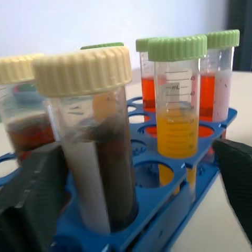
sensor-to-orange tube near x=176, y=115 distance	12.9 cm.
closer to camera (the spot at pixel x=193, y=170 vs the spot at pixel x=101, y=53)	The spot at pixel x=101, y=53.
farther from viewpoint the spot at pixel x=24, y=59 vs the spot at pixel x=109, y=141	The spot at pixel x=24, y=59.
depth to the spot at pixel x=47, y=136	12.6 cm.
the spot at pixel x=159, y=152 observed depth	14.7 cm.
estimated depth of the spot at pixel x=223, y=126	18.3 cm.
